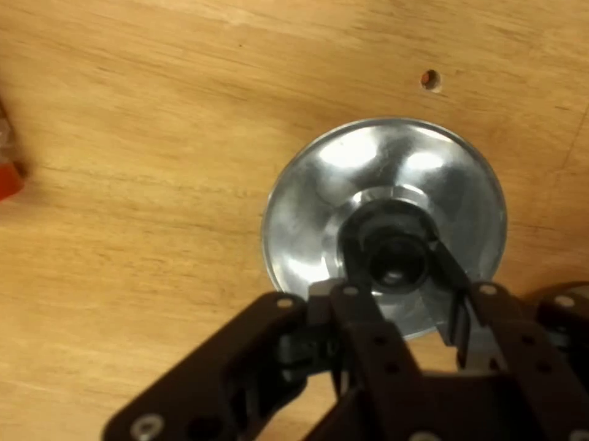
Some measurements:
Query: If I'm looking through this camera, how far away is the point at (538, 263)?
A) 469 millimetres B) 1677 millimetres C) 887 millimetres D) 248 millimetres
Result: D) 248 millimetres
Query: Which of the point at (349, 35) and the point at (2, 388) is at the greater distance from the camera?
A) the point at (349, 35) B) the point at (2, 388)
Result: B) the point at (2, 388)
Query: The point at (234, 125) — depth?
A) 122 millimetres B) 227 millimetres C) 423 millimetres
Result: B) 227 millimetres
Query: Which sits in front relative to the camera, the point at (306, 35) or the point at (330, 306)?
A) the point at (330, 306) B) the point at (306, 35)
Result: A) the point at (330, 306)
